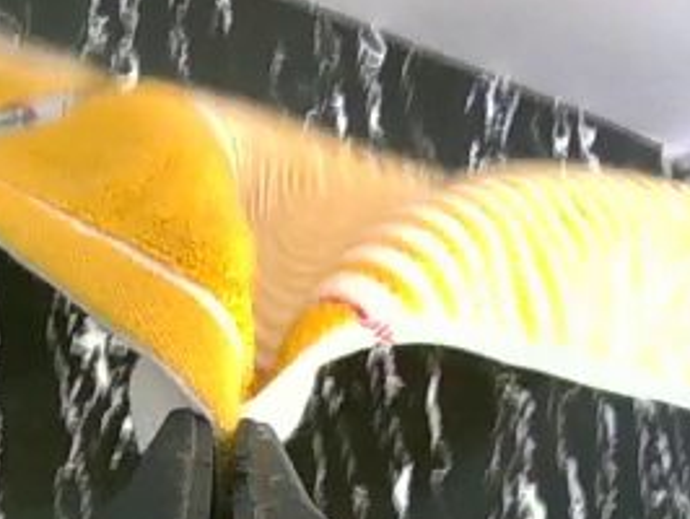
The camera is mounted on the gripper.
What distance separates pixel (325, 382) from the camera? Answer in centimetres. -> Its depth is about 63.7 cm.
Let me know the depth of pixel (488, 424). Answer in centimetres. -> Somewhere near 72.6 cm.
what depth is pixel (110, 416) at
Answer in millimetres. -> Looks like 529 mm.
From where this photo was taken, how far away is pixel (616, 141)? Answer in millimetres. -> Its depth is about 960 mm.
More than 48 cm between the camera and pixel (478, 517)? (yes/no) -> Yes.
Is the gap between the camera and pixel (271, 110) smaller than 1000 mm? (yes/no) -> Yes.
